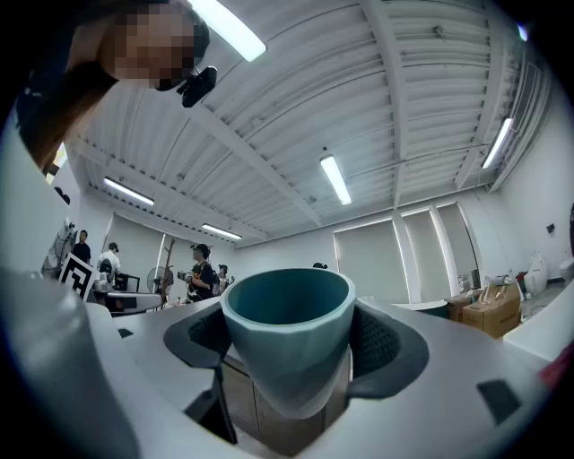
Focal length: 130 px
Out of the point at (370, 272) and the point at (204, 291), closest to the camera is the point at (204, 291).
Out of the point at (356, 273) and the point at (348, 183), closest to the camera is the point at (348, 183).
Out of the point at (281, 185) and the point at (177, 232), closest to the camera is the point at (281, 185).
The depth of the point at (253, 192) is 2.82 m.
